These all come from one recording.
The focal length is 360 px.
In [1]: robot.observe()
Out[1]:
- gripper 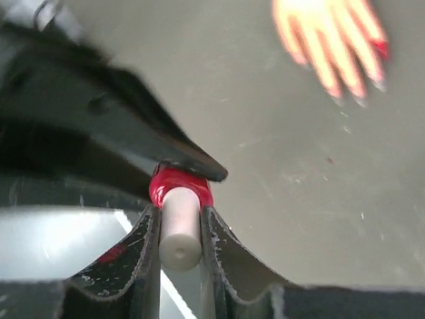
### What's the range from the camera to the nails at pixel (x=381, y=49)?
Roughly 0.366 m

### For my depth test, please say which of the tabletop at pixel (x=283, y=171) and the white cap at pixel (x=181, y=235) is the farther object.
The tabletop

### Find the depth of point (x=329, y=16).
Roughly 0.367 m

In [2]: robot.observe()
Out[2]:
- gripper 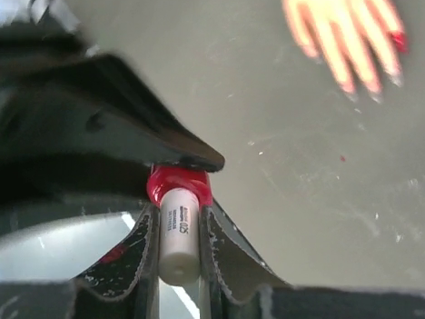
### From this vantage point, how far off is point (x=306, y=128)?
Roughly 0.400 m

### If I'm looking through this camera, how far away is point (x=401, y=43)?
Roughly 0.343 m

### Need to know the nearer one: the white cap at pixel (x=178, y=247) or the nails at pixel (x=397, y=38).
The white cap

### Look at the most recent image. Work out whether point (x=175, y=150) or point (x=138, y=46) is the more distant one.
Point (x=138, y=46)

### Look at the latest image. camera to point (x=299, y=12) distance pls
Roughly 0.369 m

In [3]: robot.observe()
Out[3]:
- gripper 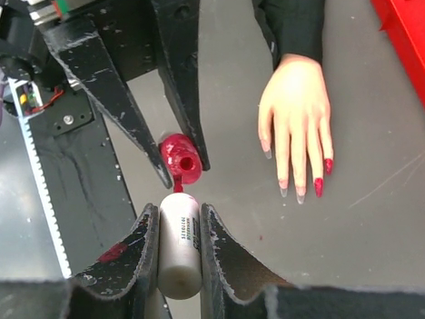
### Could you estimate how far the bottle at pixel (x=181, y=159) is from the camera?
Roughly 0.198 m

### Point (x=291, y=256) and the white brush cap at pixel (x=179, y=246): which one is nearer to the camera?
The white brush cap at pixel (x=179, y=246)

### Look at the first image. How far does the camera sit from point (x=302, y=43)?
Roughly 0.399 m

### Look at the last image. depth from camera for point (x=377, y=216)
Roughly 0.450 m

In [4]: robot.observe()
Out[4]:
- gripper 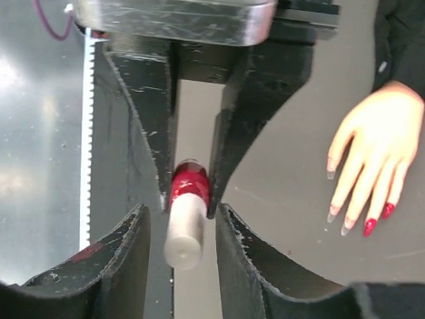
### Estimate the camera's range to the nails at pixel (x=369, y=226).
Roughly 0.425 m

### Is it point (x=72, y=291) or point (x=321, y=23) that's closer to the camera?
Point (x=72, y=291)

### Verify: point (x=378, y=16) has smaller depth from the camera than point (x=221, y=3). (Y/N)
N

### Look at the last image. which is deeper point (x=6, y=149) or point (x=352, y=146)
Point (x=6, y=149)

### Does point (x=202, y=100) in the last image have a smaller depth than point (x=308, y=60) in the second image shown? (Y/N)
N

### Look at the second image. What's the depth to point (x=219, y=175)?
Roughly 0.445 m

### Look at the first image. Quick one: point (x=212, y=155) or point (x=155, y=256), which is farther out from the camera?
Point (x=212, y=155)

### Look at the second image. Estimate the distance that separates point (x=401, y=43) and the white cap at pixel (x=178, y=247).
Roughly 0.323 m

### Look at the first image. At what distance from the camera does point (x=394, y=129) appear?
Roughly 0.379 m

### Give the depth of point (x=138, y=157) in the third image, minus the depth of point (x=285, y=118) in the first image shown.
0.081 m

